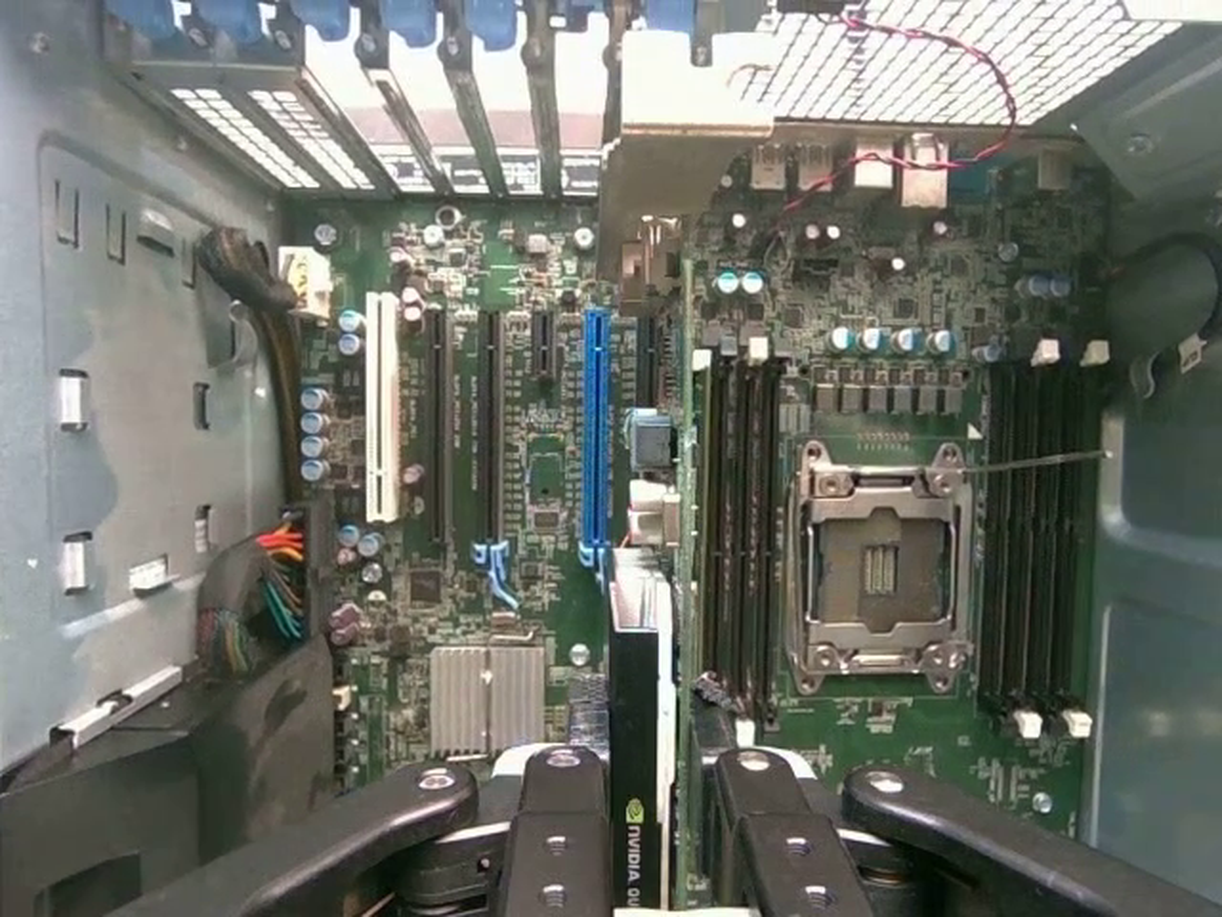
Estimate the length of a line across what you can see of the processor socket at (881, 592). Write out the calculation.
Physical size ≈ 8.4 cm
Opposite edges: (881, 467), (881, 673)
Size in the image = 673 − 467 = 206 px
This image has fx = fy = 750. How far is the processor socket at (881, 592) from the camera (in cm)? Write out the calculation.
Distance = focal length × physical size / size in the image = 750 × 8.4 / 206 = 30.6 cm
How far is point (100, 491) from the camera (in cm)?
18.5
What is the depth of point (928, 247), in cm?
29.9
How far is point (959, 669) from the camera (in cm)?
30.6
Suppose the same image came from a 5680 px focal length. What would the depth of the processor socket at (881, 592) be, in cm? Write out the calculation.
Distance = focal length × physical size / size in the image = 5680 × 8.4 / 206 = 231.6 cm
